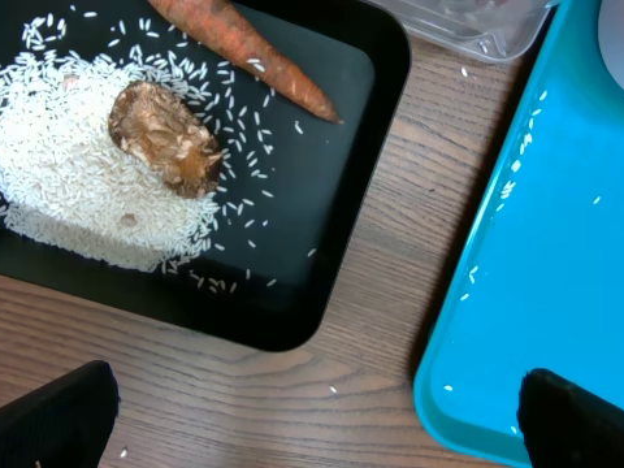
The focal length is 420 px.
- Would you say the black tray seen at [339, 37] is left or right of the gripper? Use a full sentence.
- The side of the gripper that the black tray seen at [339, 37] is on is the right.
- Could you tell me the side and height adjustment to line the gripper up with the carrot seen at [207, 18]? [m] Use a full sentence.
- The sideways and vertical offset from the gripper's axis to the carrot seen at [207, 18] is 0.06 metres left and 0.08 metres up.
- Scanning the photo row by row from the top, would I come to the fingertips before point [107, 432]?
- Yes.
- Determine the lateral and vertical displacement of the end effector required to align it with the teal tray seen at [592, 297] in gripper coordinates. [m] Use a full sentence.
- The sideways and vertical offset from the gripper's axis to the teal tray seen at [592, 297] is 0.18 metres right and 0.09 metres down.
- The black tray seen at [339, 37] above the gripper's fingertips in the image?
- Yes.
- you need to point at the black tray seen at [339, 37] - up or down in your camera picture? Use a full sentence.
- To be aimed dead at the black tray seen at [339, 37], I should move in my camera view up.
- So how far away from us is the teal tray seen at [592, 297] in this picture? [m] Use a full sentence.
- The teal tray seen at [592, 297] appears at a camera distance of 0.28 metres.
